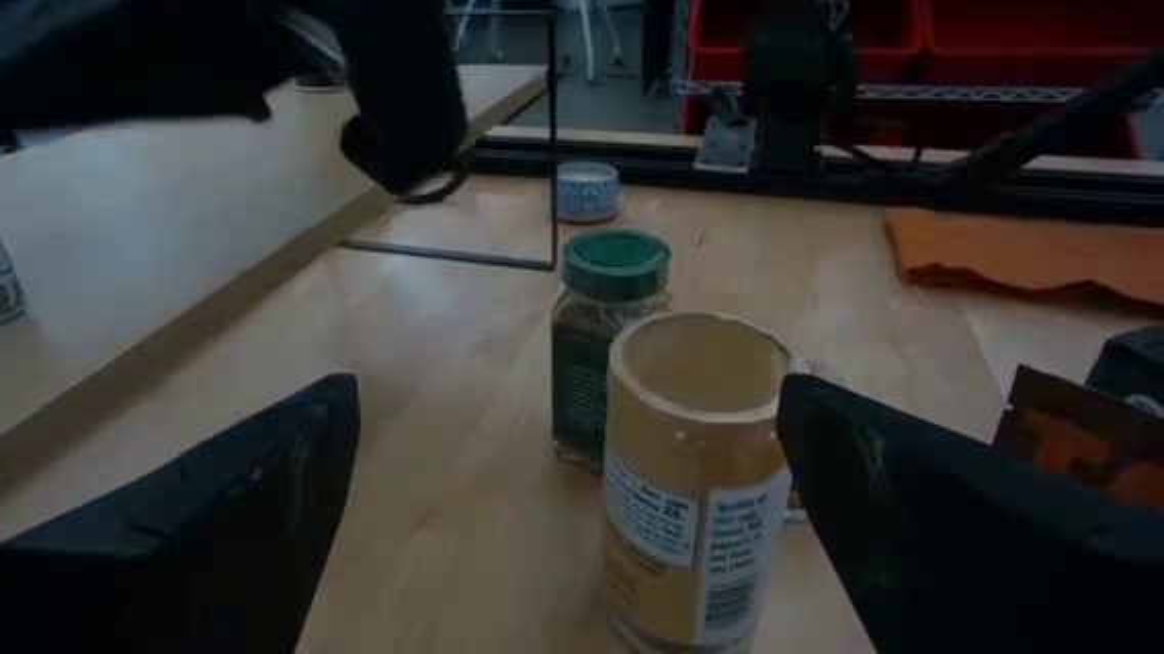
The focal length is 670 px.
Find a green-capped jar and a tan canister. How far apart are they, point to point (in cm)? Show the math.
Green-capped jar: at (619, 257), depth ≈ 27.8 cm
Tan canister: at (697, 476), depth ≈ 18.7 cm
Difference across the image ≈ 6.7 cm
Depth difference = 27.8 − 18.7 = 9.1 cm
Distance = √(difference across the image² + depth difference²) = √(6.7² + 9.1²) = 11.3 cm
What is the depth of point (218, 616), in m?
0.066
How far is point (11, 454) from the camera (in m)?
0.133
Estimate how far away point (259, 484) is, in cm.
7.3
